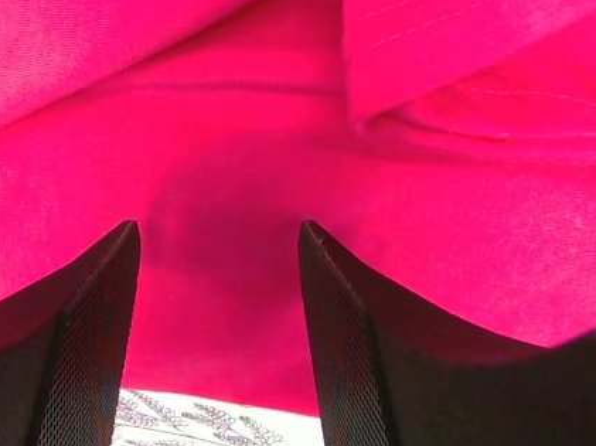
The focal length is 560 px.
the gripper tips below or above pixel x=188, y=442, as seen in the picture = above
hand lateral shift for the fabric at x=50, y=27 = 0.042 m left
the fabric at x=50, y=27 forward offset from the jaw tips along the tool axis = 0.033 m
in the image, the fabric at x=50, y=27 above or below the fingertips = above
